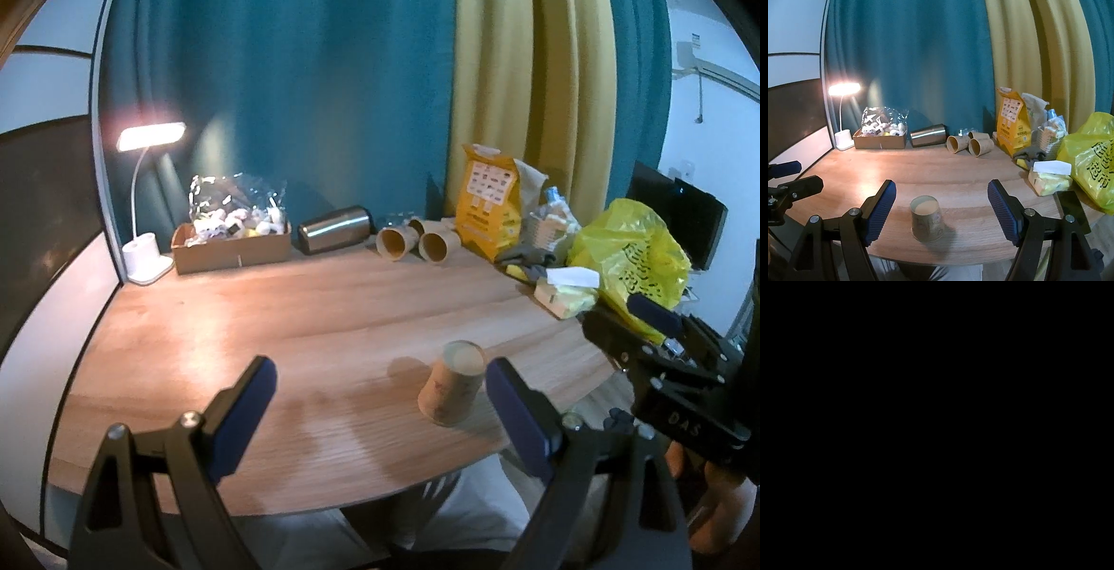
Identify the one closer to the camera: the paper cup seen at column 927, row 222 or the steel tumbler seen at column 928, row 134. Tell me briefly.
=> The paper cup is in front.
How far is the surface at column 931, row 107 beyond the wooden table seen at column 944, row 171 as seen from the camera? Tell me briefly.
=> Around 21.4 cm deeper.
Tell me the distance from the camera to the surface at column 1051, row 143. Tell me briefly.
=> The depth is 43.6 cm.
